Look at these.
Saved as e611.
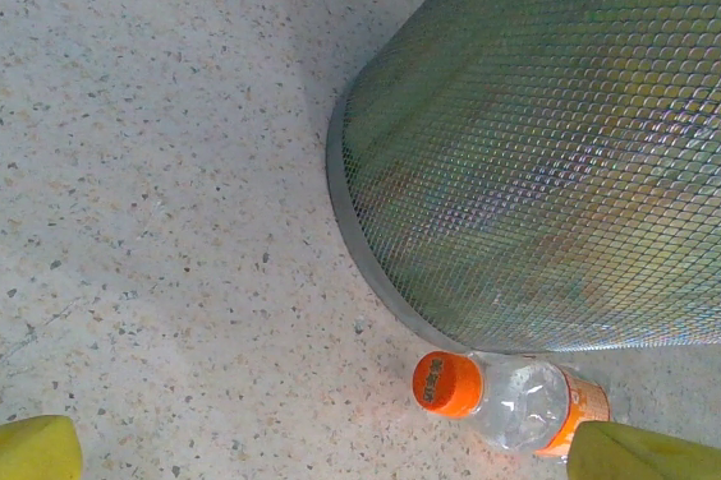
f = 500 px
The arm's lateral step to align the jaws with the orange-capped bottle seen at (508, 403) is 9 centimeters right.
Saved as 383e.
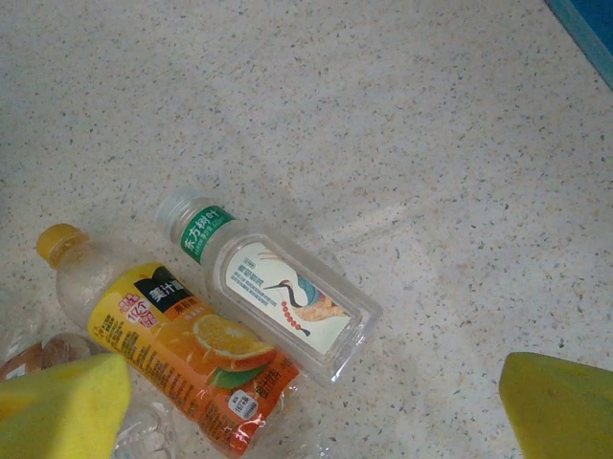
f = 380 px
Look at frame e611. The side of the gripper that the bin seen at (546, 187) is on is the right.
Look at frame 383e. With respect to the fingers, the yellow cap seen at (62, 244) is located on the left.
